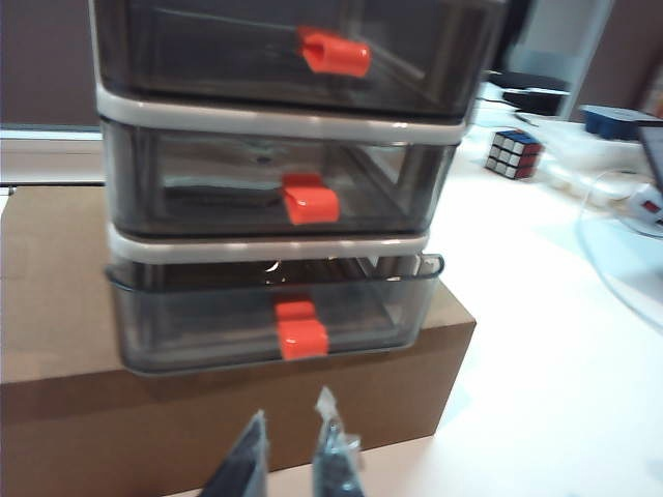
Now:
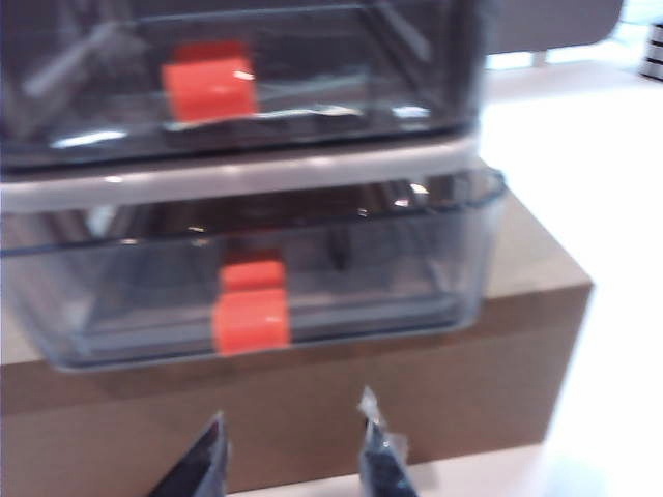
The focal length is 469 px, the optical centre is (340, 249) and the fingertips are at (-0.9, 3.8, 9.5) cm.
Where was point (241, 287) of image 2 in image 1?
[290, 317]
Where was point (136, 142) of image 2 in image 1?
[240, 224]
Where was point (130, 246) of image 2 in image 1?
[217, 290]
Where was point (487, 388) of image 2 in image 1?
[406, 393]
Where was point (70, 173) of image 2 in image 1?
[192, 240]
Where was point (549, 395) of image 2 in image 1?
[442, 398]
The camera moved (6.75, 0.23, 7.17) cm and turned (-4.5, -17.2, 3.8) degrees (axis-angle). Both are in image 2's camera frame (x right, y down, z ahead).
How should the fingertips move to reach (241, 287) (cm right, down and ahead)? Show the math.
Same point in image 1: (290, 317)
Lens distortion: small
With the camera's turn undone = (290, 317) rotated by (4.5, 17.2, -3.8) degrees = (435, 279)
Parallax in x = 435 - 241 = 194 px
Pixels from centre = 435 - 340 = 95 px
Depth = (focal length × move right - pixels from centre × move ahead) / parallax = (469 × 6.75 - 95 × 7.17) / 194 = (3165.75 - 681.15) / 194 = 2484.6 / 194 = 12.8 cm
Right of the camera = (x - centre x) × depth / focal length = (241 - 340) × 12.8 / 469 = -2.7 cm
Down from the camera = (y - centre y) × depth / focal length = (287 - 249) × 12.8 / 469 = 1.0 cm
From the fingertips = (right, down, depth) - fingertips = (-2.7, 1.0, 12.8) - (-0.9, 3.8, 9.5) = (-1.8, -2.8, 3.3) cm
Is that point where the fingertips would close? no
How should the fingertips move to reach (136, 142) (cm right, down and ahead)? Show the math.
Same point in image 1: (240, 224)
Lens distortion: small
With the camera's turn undone = (240, 224) rotated by (4.5, 17.2, -3.8) degrees = (380, 189)
Parallax in x = 380 - 136 = 244 px
Pixels from centre = 380 - 340 = 40 px
Depth = (focal length × move right - pixels from centre × move ahead) / parallax = (469 × 6.75 - 40 × 7.17) / 244 = (3165.75 - 286.8) / 244 = 2878.95 / 244 = 11.8 cm
Right of the camera = (x - centre x) × depth / focal length = (136 - 340) × 11.8 / 469 = -5.1 cm
Down from the camera = (y - centre y) × depth / focal length = (142 - 249) × 11.8 / 469 = -2.7 cm
From the fingertips = (right, down, depth) - fingertips = (-5.1, -2.7, 11.8) - (-0.9, 3.8, 9.5) = (-4.2, -6.5, 2.3) cm
Is that point where the fingertips would close? no
